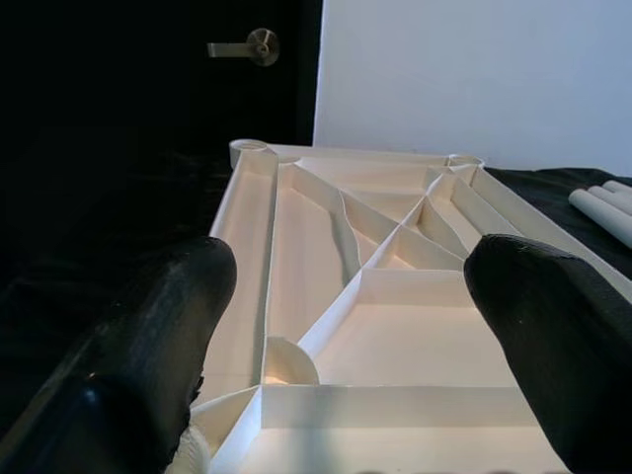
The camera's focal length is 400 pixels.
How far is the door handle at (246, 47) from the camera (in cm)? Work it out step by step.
Actual size ~ 12.9 cm
Edges: (207, 47), (278, 47)
Size in the image = 278 - 207 = 71 px
Distance from the camera = focal length * actual size / size in the image = 400 * 12.9 / 71 = 72.7 cm
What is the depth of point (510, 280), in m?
0.085
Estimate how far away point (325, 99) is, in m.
0.703
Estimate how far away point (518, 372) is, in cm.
8.3
